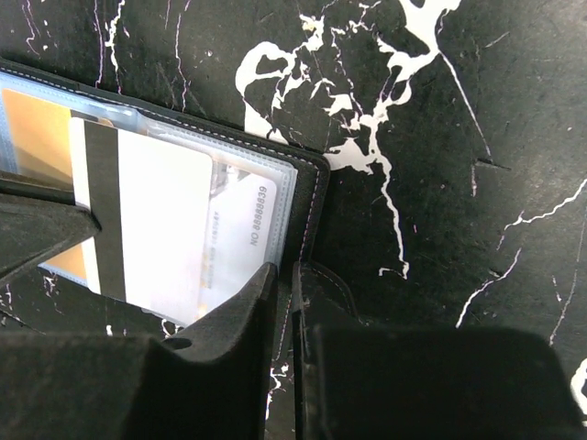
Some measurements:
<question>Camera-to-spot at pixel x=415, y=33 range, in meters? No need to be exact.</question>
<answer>about 0.11 m</answer>
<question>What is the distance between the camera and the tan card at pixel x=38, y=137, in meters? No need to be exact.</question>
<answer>about 0.16 m</answer>
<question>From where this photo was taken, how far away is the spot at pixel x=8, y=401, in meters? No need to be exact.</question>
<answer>about 0.03 m</answer>
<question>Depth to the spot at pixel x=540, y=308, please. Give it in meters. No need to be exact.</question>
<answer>about 0.12 m</answer>
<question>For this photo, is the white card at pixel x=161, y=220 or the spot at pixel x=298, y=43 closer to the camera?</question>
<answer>the spot at pixel x=298, y=43</answer>
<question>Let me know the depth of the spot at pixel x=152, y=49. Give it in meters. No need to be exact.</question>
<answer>about 0.14 m</answer>
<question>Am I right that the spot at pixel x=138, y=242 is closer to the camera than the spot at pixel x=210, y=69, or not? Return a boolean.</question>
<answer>false</answer>
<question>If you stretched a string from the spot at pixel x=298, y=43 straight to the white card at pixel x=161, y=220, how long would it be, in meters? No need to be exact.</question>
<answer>about 0.08 m</answer>
